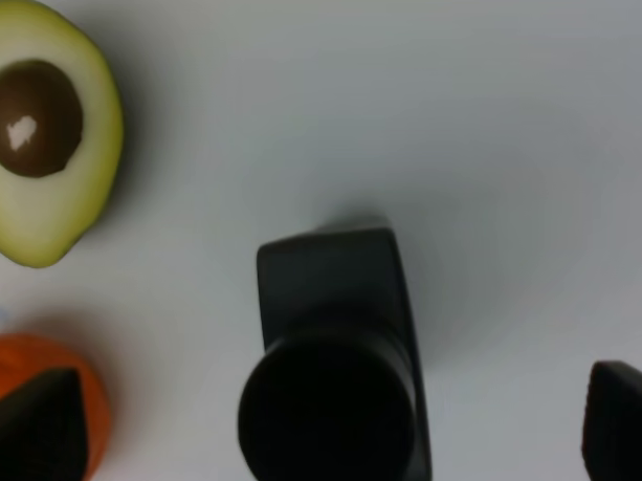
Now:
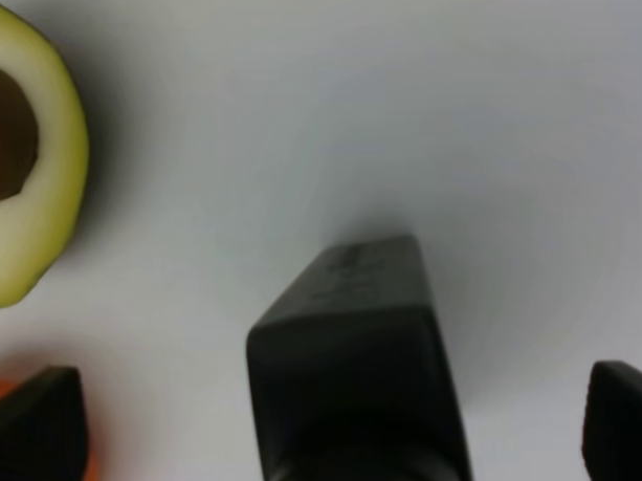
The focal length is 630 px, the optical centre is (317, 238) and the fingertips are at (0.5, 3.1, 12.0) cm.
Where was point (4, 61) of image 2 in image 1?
[60, 60]
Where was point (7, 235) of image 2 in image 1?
[49, 205]
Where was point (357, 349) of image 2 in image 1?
[336, 256]
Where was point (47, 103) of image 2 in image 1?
[91, 95]
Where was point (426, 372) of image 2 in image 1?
[385, 272]
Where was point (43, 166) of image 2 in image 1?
[84, 148]
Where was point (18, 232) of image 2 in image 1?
[59, 202]
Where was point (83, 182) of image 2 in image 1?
[116, 165]
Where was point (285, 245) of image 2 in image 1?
[280, 227]
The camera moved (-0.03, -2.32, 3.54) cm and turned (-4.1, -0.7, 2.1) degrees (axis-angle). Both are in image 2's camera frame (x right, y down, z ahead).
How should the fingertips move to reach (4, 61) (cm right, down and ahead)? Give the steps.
In image 1: (60, 60)
Lens distortion: small
With the camera's turn undone = (60, 60) rotated by (4.1, 0.7, -2.1) degrees = (56, 21)
Shift in x = 56 - 4 = 52 px
Pixels from centre = 56 - 317 = -261 px
Depth = (focal length × move right - pixels from centre × move ahead) / shift = (630 × (-0.03) - (-261) × 3.54) / 52 = (-18.9 - (-923.94)) / 52 = 905.04 / 52 = 17.4 cm
Right of the camera ≈ -8.5 cm
Down from the camera ≈ -4.8 cm
From the fingertips = (right, down, depth) - fingertips = (-8.5, -4.8, 17.4) - (0.5, 3.1, 12.0) = (-9.0, -7.9, 5.4) cm
Between the fingers? no
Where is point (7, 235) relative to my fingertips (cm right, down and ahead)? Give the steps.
In image 1: (49, 205)
Lens distortion: small
With the camera's turn undone = (49, 205) rotated by (4.1, 0.7, -2.1) degrees = (55, 170)
Shift in y = 170 - 235 = -65 px
Pixels from centre = 170 - 238 = -68 px
Depth = (focal length × move down - pixels from centre × move ahead) / shift = (630 × (-2.32) - (-68) × 3.54) / (-65) = (-1461.6 - (-240.72)) / (-65) = -1220.88 / (-65) = 18.8 cm
Right of the camera ≈ -9.1 cm
Down from the camera ≈ -0.1 cm
From the fingertips = (right, down, depth) - fingertips = (-9.1, -0.1, 18.8) - (0.5, 3.1, 12.0) = (-9.6, -3.2, 6.8) cm
Between the fingers? no
